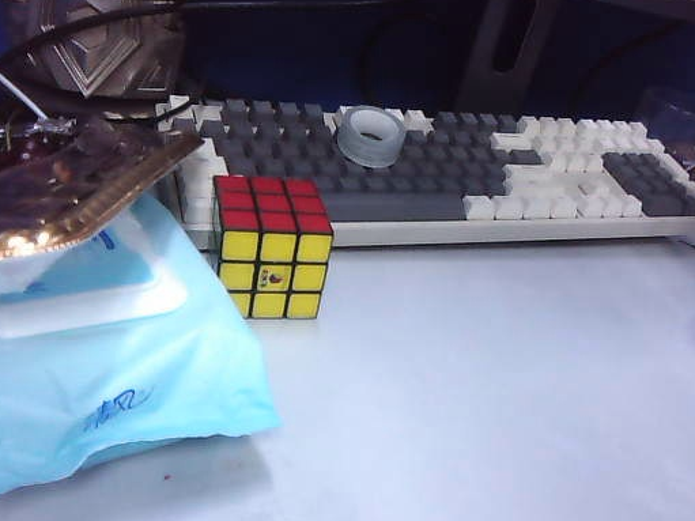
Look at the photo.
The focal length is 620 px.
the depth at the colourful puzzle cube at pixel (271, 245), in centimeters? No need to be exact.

Somewhere near 30 centimeters.

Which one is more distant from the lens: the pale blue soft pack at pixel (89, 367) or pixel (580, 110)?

Probably pixel (580, 110).

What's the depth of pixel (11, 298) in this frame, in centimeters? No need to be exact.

Around 25 centimeters.

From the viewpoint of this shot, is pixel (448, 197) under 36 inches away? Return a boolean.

true

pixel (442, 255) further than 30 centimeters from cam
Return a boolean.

true

